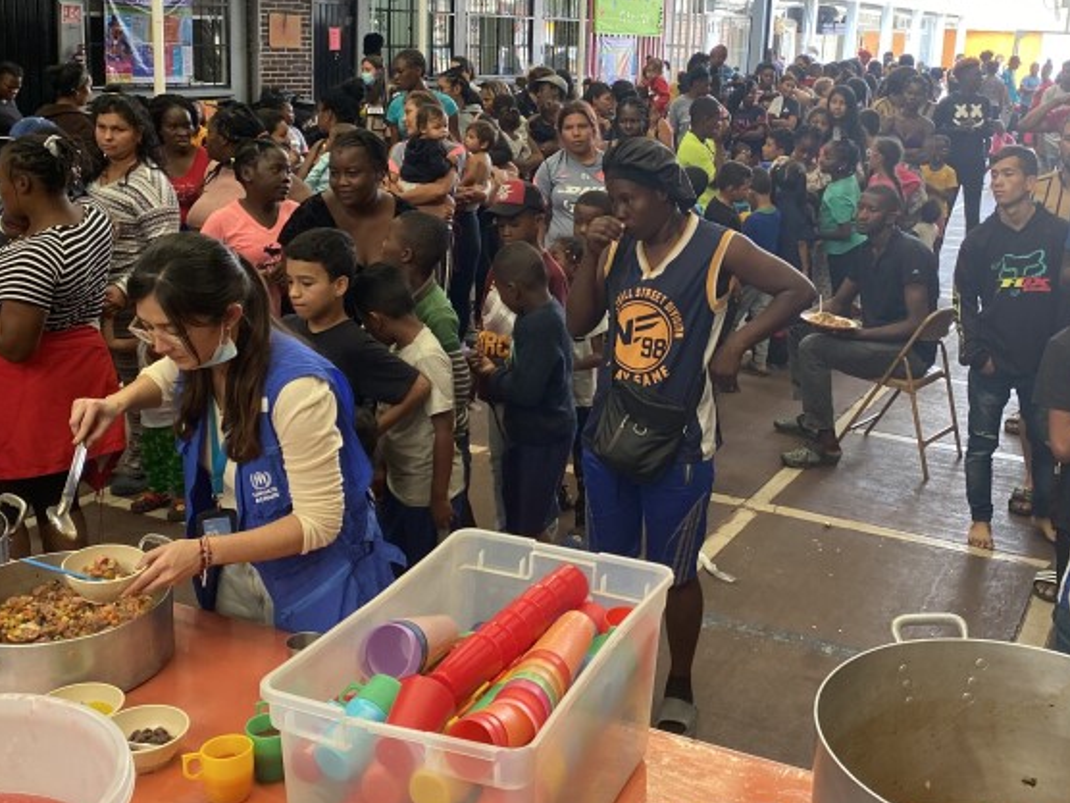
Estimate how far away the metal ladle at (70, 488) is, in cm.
276.4
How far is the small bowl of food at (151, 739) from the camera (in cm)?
214.3
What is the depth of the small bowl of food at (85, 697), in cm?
220.7
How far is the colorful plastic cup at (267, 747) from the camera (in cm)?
204.9
